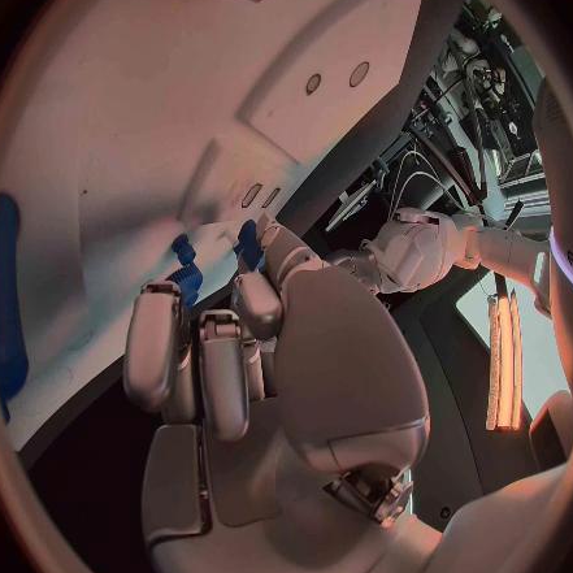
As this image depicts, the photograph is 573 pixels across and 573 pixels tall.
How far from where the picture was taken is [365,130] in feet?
0.753

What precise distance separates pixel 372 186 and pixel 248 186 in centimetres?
154.6

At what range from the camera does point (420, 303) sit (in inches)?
86.90

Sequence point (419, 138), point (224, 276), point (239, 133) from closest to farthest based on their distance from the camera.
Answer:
point (239, 133)
point (224, 276)
point (419, 138)

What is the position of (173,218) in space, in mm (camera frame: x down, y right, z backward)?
(-36, -75, -100)

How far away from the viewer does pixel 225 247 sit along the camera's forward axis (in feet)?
0.676

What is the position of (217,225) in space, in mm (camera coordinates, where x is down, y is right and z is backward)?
(-46, -64, -153)

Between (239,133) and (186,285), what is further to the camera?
(186,285)

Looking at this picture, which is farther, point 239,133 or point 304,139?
point 304,139

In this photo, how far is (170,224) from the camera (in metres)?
0.101

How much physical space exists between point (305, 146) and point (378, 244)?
147mm

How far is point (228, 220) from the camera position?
0.479 ft

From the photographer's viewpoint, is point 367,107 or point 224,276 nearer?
point 367,107

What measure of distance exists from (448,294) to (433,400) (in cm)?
129.8

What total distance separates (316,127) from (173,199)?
12.2cm

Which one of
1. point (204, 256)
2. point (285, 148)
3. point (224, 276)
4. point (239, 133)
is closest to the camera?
point (239, 133)

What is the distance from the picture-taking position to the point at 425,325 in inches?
73.29

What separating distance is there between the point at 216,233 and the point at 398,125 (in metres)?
0.491

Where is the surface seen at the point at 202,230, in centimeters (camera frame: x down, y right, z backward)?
(-3.9, -7.3, -13.8)

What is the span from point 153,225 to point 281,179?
120 millimetres

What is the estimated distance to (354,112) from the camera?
145 millimetres

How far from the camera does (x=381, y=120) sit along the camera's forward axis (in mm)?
232

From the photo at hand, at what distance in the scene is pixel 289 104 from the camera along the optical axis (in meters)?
0.085
